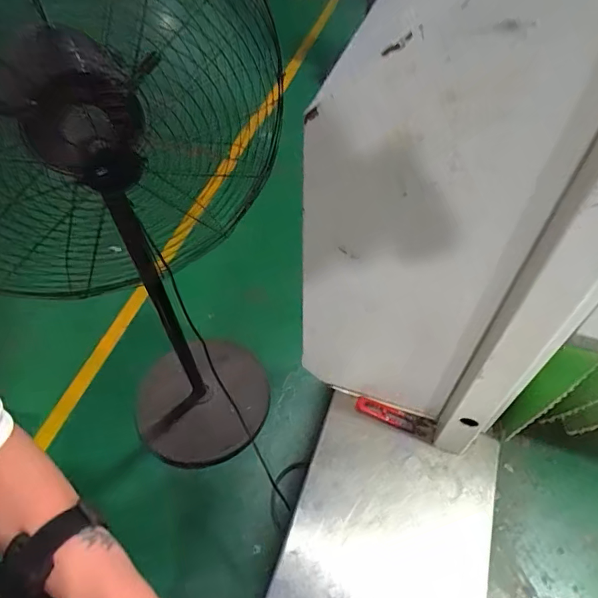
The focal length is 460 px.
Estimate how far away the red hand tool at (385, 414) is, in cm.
65.0
